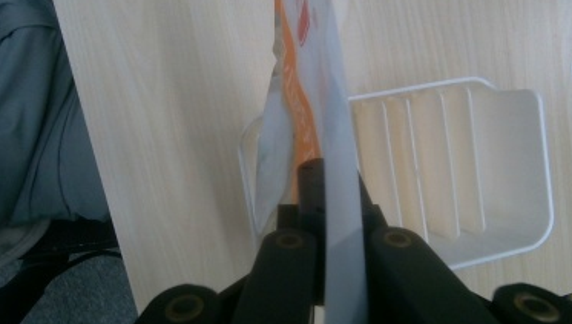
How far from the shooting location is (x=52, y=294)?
101.7 cm

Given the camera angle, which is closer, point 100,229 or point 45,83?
point 45,83

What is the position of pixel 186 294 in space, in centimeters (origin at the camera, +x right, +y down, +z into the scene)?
(-1.8, 2.4, 6.1)

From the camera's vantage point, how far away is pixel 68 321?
1.030 metres

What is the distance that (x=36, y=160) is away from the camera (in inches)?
14.35

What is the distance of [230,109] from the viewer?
30.7 centimetres

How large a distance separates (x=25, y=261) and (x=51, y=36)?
0.422 metres

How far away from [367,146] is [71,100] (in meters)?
0.319

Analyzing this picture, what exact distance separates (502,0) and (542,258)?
0.275 m

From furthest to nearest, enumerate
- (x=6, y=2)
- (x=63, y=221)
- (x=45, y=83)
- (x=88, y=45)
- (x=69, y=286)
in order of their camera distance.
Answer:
(x=69, y=286) > (x=63, y=221) > (x=45, y=83) > (x=6, y=2) > (x=88, y=45)

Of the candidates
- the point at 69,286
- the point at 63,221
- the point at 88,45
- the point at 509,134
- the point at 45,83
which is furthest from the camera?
the point at 69,286

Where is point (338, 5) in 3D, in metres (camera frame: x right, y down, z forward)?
(0.049, -0.146, 0.309)

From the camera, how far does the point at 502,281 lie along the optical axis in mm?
353

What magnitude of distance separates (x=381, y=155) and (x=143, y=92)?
8.63 inches

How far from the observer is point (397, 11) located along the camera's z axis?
0.315m

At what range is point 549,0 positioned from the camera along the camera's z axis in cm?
33.0

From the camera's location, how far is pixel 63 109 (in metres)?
0.366

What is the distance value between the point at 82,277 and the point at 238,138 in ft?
3.258

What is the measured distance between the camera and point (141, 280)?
0.308m

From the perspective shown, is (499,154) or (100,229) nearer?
(499,154)

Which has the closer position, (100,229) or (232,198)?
(232,198)

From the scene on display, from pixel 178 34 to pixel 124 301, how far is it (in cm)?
101.2

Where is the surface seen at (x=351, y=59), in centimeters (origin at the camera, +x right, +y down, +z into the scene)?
(6.3, -9.7, 31.4)
